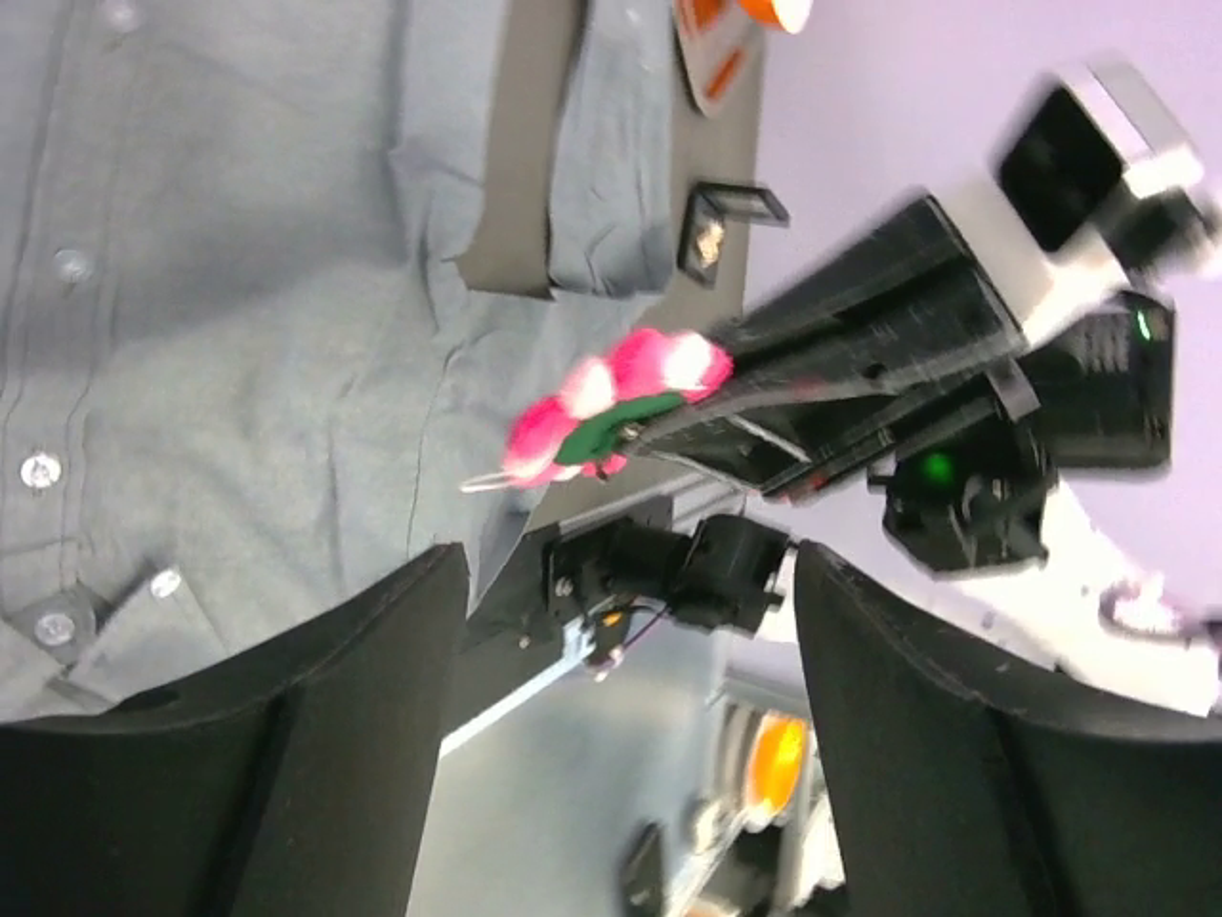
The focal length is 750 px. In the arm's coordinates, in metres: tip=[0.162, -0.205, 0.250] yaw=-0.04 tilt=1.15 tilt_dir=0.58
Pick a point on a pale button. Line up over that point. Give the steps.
Pale button: pixel (41, 469)
Going straight down, the gripper lands at: (59, 421)
Offset right in the picture ≈ -0.007 m
Offset up in the picture ≈ -0.016 m
Picture right, in the arm's axes = (cos(yaw), sin(yaw)) = (cos(-0.04), sin(-0.04)) = (0.999, -0.040)
Picture up, in the arm's axes = (-sin(yaw), cos(yaw)) = (0.040, 0.999)
Move = offset right * picture right + offset up * picture up = -0.007 * (0.999, -0.040) + (-0.016) * (0.040, 0.999) = (-0.008, -0.016) m
New position = tip + move = (0.162, -0.205) + (-0.008, -0.016) = (0.154, -0.221) m
Distance to move = sqrt((-0.008)^2 + (-0.016)^2) = 0.018 m
Lined up already (within 0.02 m)? 0.018 < 0.02, so yes
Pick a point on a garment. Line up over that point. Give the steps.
Garment: pixel (260, 381)
Going straight down, the gripper lands at: (59, 421)
Offset right in the picture ≈ 0.076 m
Offset up in the picture ≈ 0.001 m
Picture right, in the arm's axes = (cos(yaw), sin(yaw)) = (cos(-0.04), sin(-0.04)) = (0.999, -0.040)
Picture up, in the arm's axes = (-sin(yaw), cos(yaw)) = (0.040, 0.999)
Move = offset right * picture right + offset up * picture up = 0.076 * (0.999, -0.040) + 0.001 * (0.040, 0.999) = (0.076, -0.002) m
New position = tip + move = (0.162, -0.205) + (0.076, -0.002) = (0.238, -0.207) m
Distance to move = sqrt(0.076^2 + (-0.002)^2) = 0.076 m
Lined up already (within 0.02 m)? 0.076 >= 0.02, so no
